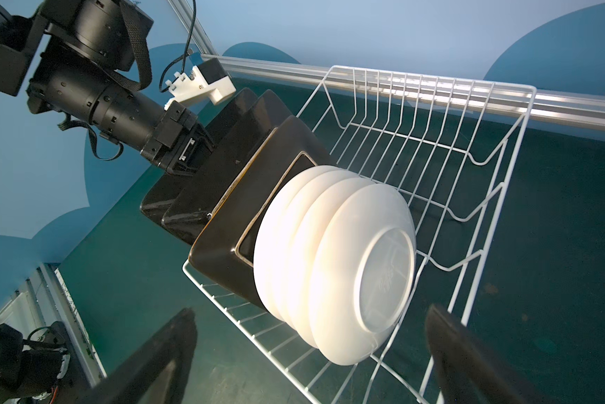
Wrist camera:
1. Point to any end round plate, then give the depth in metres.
column 367, row 275, 0.244 metres
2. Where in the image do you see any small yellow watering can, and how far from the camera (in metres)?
not in view
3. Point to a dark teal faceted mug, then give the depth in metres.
not in frame
